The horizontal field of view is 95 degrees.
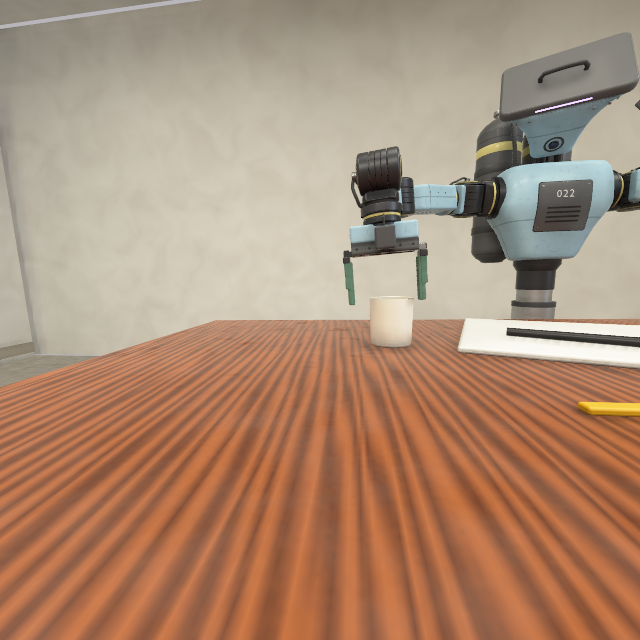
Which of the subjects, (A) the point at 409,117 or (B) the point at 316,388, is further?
(A) the point at 409,117

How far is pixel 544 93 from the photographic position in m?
0.77

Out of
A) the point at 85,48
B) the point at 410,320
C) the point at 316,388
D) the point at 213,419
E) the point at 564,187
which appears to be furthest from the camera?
the point at 85,48

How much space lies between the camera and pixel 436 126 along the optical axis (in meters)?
2.75

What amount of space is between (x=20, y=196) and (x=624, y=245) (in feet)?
20.75

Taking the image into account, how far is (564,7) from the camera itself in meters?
2.50

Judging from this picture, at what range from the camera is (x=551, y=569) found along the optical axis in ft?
0.42

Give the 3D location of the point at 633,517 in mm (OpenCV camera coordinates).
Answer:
(166, 104, 155)

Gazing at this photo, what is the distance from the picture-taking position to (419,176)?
2.83m

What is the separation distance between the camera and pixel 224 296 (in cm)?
324.0

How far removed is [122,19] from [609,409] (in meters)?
4.68

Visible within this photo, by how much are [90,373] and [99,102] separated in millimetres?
4100

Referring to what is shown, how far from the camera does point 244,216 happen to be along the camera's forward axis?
3.09 m

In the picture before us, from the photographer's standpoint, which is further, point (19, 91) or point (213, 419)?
point (19, 91)

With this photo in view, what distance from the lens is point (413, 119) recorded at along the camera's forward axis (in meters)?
2.77

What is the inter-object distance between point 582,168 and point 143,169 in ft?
12.15

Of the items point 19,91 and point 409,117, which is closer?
point 409,117

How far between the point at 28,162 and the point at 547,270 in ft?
16.10

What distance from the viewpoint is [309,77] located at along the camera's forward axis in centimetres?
281.9

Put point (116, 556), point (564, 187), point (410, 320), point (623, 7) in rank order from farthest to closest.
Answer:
point (623, 7) → point (564, 187) → point (410, 320) → point (116, 556)

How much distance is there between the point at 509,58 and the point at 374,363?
360.2 cm

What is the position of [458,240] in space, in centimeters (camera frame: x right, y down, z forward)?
(135.7, -77.9, 287.1)

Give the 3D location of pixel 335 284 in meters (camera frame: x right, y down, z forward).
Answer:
(0.163, -0.373, 3.075)
